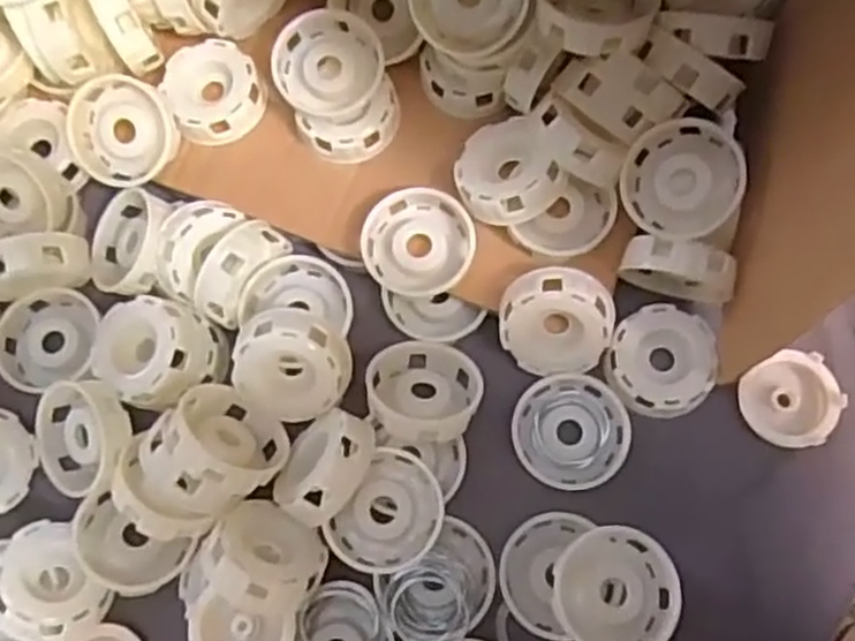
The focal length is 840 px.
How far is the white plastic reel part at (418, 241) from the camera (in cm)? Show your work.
Edge pixels: (359, 241), (476, 241)
Real size ≈ 6.7 cm
Apparent size = 476 − 359 = 117 px
Depth = focal length × real size ÷ apparent size = 840 × 6.7 ÷ 117 = 48.1 cm
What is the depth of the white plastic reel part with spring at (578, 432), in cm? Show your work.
Edge pixels: (511, 432), (632, 432)
Real size ≈ 6.6 cm
Apparent size = 632 − 511 = 121 px
Depth = focal length × real size ÷ apparent size = 840 × 6.6 ÷ 121 = 45.8 cm
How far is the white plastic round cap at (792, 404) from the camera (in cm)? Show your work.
Edge pixels: (737, 398), (847, 398)
Real size ≈ 6.0 cm
Apparent size = 847 − 737 = 110 px
Depth = focal length × real size ÷ apparent size = 840 × 6.0 ÷ 110 = 45.8 cm
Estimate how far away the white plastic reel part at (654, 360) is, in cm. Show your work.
Edge pixels: (660, 303), (660, 418)
Real size ≈ 6.4 cm
Apparent size = 418 − 303 = 115 px
Depth = focal length × real size ÷ apparent size = 840 × 6.4 ÷ 115 = 46.7 cm
